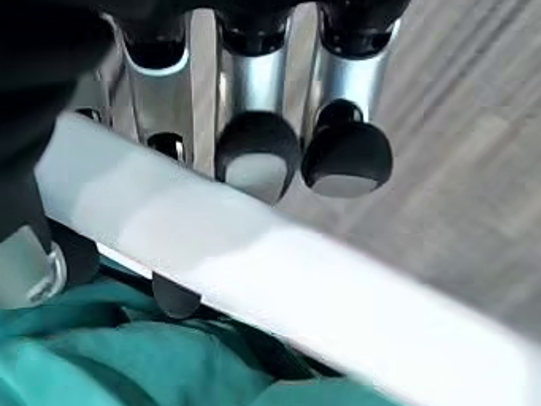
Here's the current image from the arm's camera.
the spot at x=511, y=73 range from camera = 69 cm
the spot at x=332, y=349 range from camera = 17 cm
the spot at x=452, y=397 range from camera = 17 cm
the spot at x=256, y=260 range from camera = 15 cm
the spot at x=367, y=324 range from camera = 17 cm
the spot at x=13, y=61 range from camera = 6 cm
